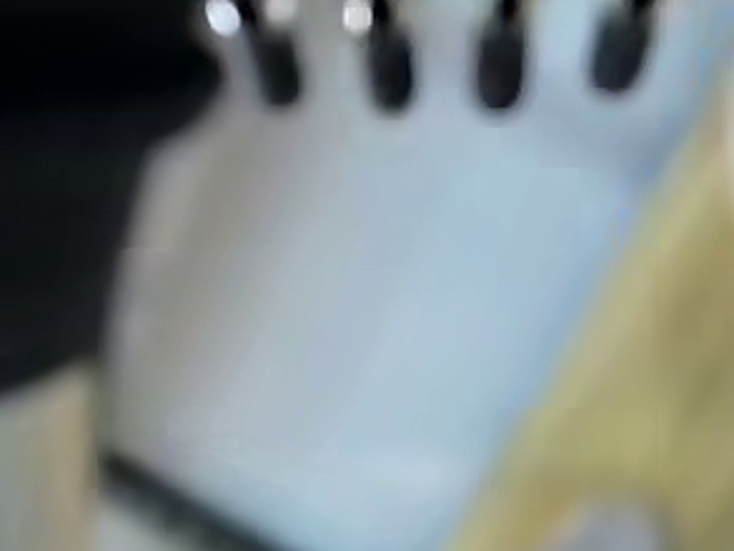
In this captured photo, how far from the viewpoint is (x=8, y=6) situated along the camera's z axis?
6.4 centimetres

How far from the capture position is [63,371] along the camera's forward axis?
9.4 cm

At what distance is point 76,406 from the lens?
9.9 centimetres

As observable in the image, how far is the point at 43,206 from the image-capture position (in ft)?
0.252
